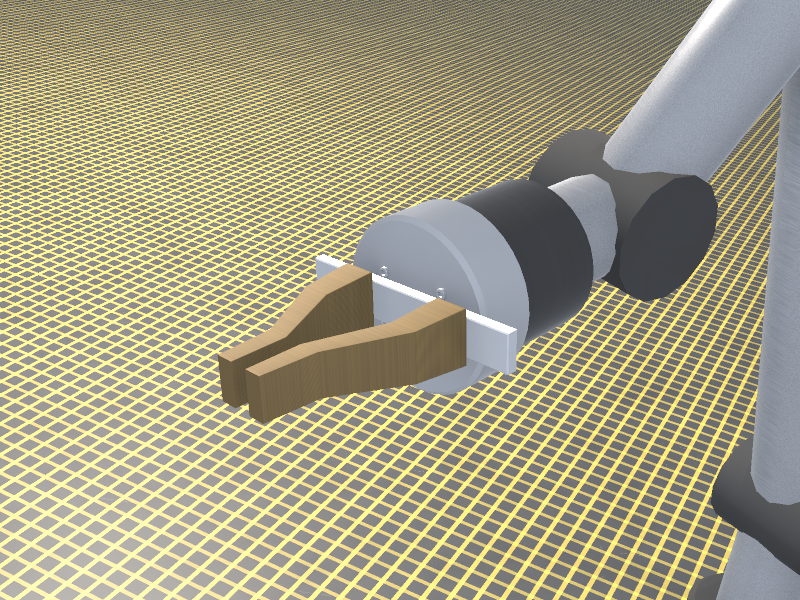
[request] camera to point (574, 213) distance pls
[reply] 49.7 cm
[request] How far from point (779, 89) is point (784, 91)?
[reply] 3.2 cm
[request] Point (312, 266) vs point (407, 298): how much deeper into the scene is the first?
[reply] 80.6 cm
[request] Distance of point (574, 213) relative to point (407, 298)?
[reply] 9.1 cm
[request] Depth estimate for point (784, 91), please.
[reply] 55.2 cm
